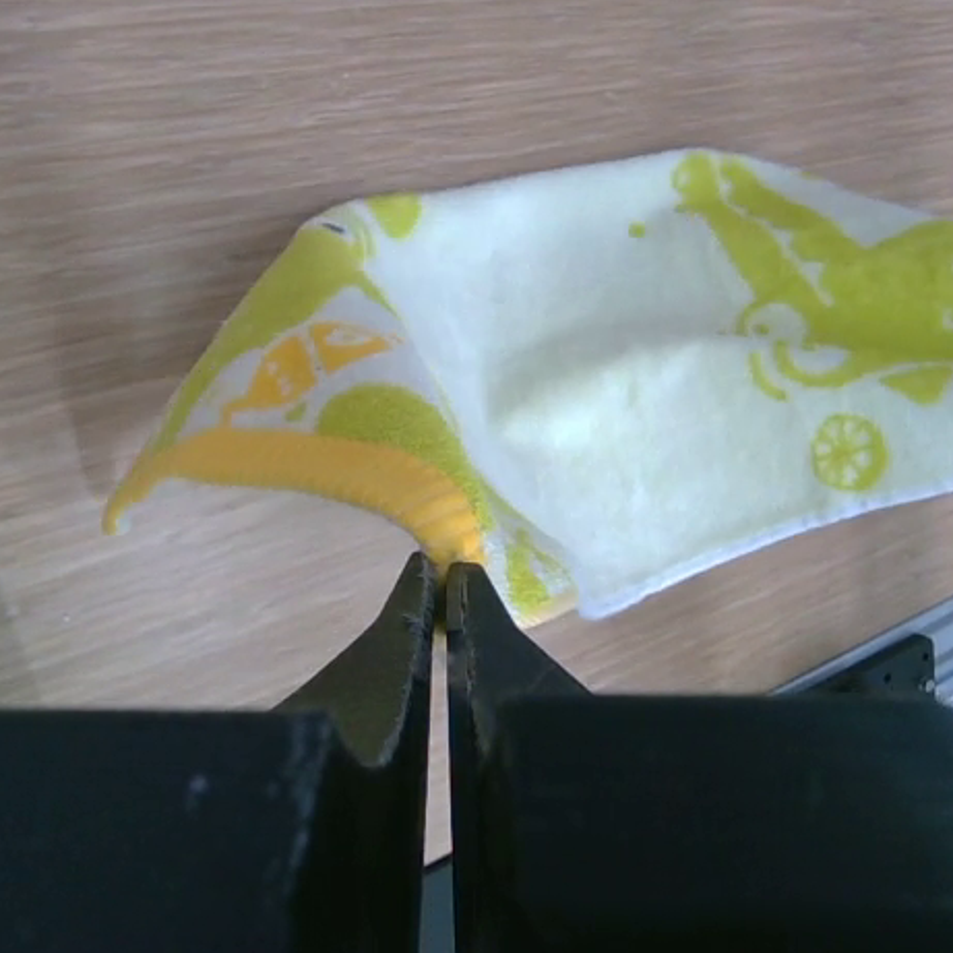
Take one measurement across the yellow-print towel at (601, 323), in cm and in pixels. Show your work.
Physical span ≈ 20.8 cm
Edge pixels: (578, 169), (643, 596)
Span in pixels = sqrt((643 - 578)^2 + (596 - 169)^2) = 432 px
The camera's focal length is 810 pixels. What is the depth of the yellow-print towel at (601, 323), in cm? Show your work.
Distance from the camera = focal length * physical span / span in pixels = 810 * 20.8 / 432 = 39.0 cm
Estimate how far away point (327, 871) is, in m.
0.04
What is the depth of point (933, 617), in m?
0.59
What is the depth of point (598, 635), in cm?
45.8
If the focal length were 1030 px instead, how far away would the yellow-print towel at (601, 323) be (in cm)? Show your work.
Distance from the camera = focal length * physical span / span in pixels = 1030 * 20.8 / 432 = 49.6 cm
